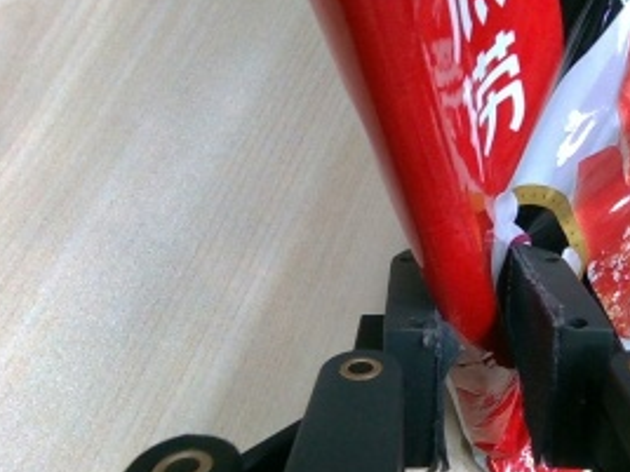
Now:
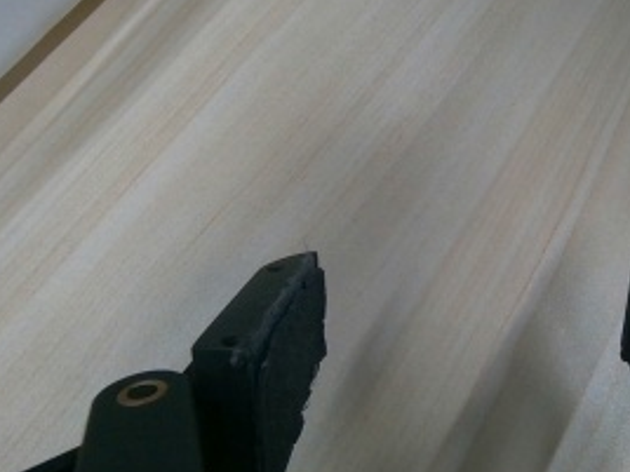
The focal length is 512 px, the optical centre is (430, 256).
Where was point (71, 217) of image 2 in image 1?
out of view
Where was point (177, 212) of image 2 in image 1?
out of view
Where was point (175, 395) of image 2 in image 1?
on the gripper
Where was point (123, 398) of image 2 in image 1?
on the gripper
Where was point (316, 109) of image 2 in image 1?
out of view
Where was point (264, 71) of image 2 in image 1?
out of view
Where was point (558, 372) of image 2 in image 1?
out of view
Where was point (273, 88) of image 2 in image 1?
out of view
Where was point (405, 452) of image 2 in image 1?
out of view
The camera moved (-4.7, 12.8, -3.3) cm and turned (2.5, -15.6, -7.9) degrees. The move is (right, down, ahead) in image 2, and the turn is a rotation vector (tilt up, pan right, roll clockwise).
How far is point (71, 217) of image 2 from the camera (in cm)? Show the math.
Match in image 1: out of view, so can't triangulate
Estimated depth ≈ 13.8 cm
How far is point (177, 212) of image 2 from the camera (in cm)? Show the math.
Match in image 1: out of view, so can't triangulate
Estimated depth ≈ 13.9 cm
